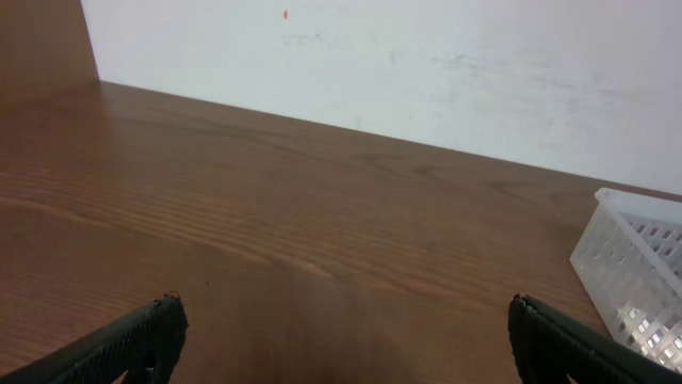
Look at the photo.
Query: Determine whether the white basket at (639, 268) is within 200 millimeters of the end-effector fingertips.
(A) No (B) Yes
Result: A
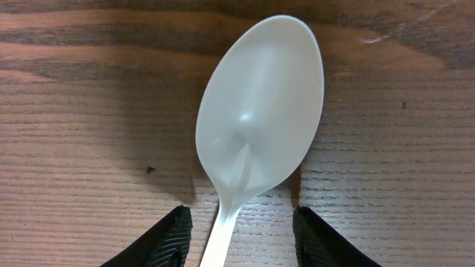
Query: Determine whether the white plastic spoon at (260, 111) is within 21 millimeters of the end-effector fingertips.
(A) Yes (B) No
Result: B
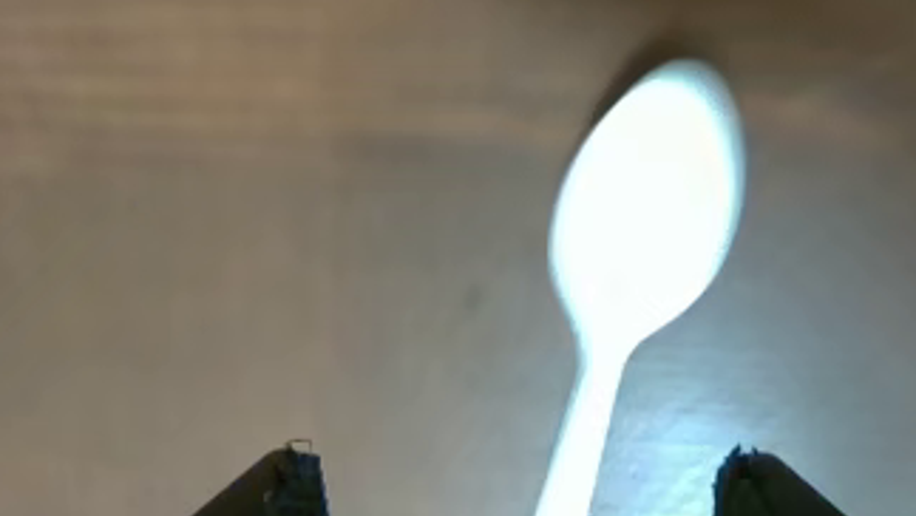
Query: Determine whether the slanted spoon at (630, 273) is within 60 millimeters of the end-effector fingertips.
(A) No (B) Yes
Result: A
